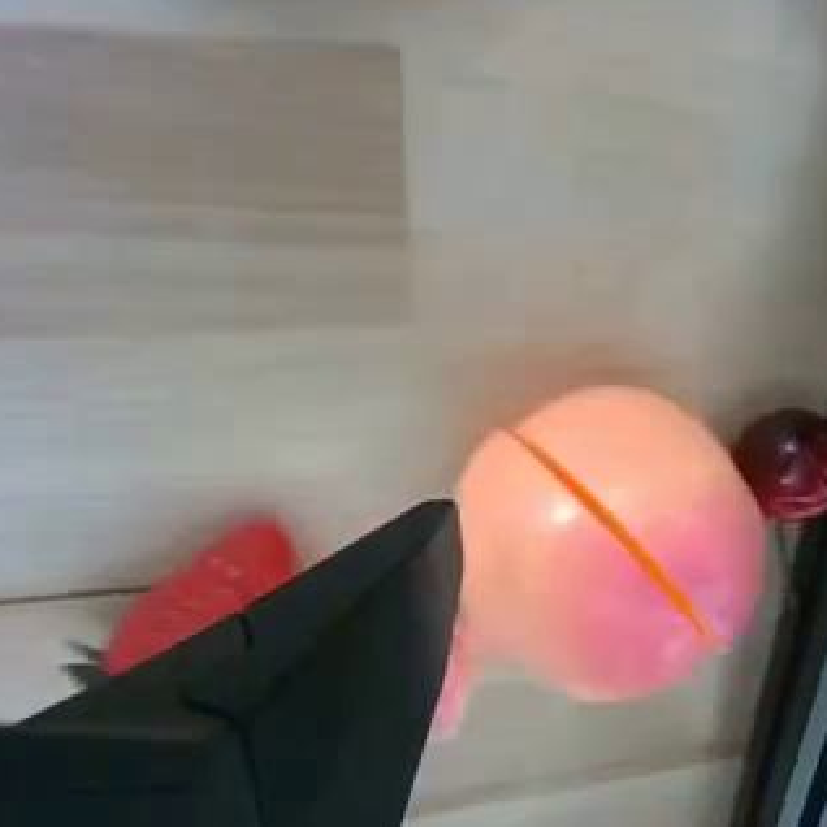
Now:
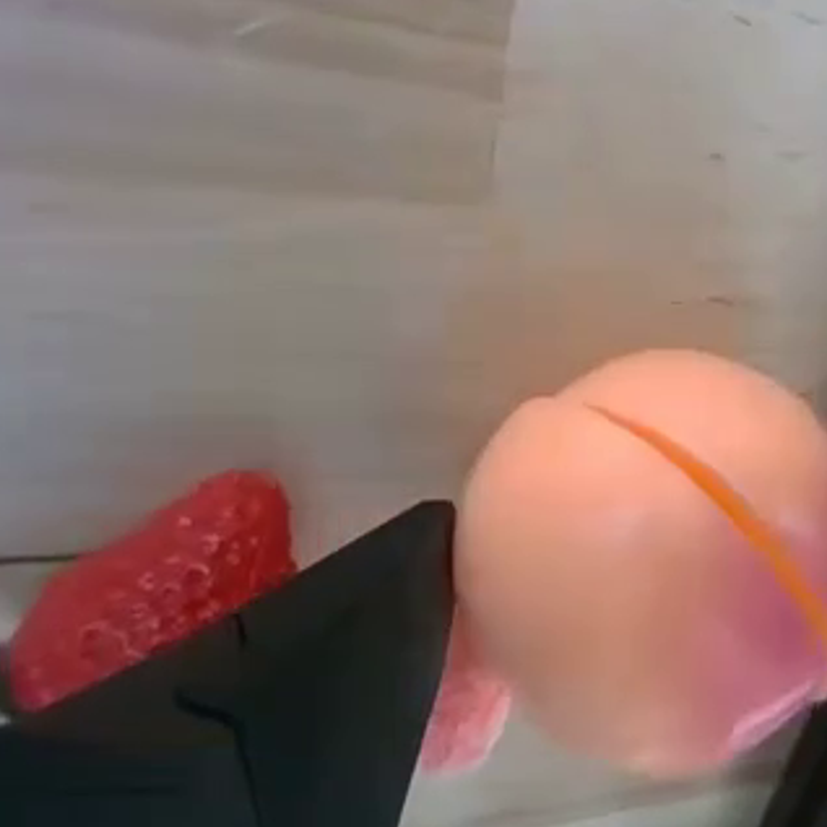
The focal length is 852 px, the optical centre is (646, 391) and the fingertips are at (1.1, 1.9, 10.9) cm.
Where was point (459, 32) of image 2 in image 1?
[369, 208]
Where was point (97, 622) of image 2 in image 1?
[156, 630]
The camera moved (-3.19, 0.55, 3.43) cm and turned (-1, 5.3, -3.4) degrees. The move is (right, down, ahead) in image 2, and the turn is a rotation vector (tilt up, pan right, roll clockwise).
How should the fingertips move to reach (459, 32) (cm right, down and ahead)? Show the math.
Same point in image 1: (369, 208)
Lens distortion: small
Corrected for the turn = (369, 208) rotated by (1, -5.3, 3.4) degrees = (290, 167)
Parallax in x = 290 - 459 = -169 px
Pixels from centre = 290 - 646 = -356 px
Depth = (focal length × move right - pixels from centre × move ahead) / parallax = (852 × (-3.19) - (-356) × 3.43) / (-169) = (-2717.88 - (-1221.08)) / (-169) = -1496.8 / (-169) = 8.9 cm
Right of the camera = (x - centre x) × depth / focal length = (459 - 646) × 8.9 / 852 = -2.0 cm
Down from the camera = (y - centre y) × depth / focal length = (32 - 391) × 8.9 / 852 = -3.8 cm
From the fingertips = (right, down, depth) - fingertips = (-2.0, -3.8, 8.9) - (1.1, 1.9, 10.9) = (-3.1, -5.7, -2.0) cm
Is that point where the fingertips would close? no
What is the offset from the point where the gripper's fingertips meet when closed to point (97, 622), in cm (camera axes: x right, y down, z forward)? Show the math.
Same point in image 1: (156, 630)
Lens distortion: small
Corrected for the turn = (156, 630) rotated by (1, -5.3, 3.4) degrees = (34, 595)
Parallax in x = 34 - 97 = -63 px
Pixels from centre = 34 - 646 = -612 px
Depth = (focal length × move right - pixels from centre × move ahead) / parallax = (852 × (-3.19) - (-612) × 3.43) / (-63) = (-2717.88 - (-2099.16)) / (-63) = -618.72 / (-63) = 9.8 cm
Right of the camera = (x - centre x) × depth / focal length = (97 - 646) × 9.8 / 852 = -6.3 cm
Down from the camera = (y - centre y) × depth / focal length = (622 - 391) × 9.8 / 852 = 2.7 cm
From the fingertips = (right, down, depth) - fingertips = (-6.3, 2.7, 9.8) - (1.1, 1.9, 10.9) = (-7.4, 0.8, -1.1) cm
Is that point where the fingertips would close? no
